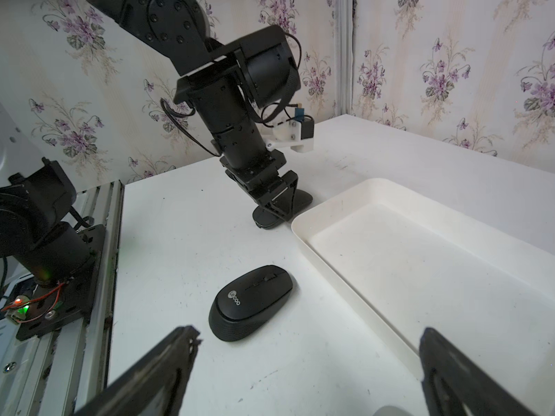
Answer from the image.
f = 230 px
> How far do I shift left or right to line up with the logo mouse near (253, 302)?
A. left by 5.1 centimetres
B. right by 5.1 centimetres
A.
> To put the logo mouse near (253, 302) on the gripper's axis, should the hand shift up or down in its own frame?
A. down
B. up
A.
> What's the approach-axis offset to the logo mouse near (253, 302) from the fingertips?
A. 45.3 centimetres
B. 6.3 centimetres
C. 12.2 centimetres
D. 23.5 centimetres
C.
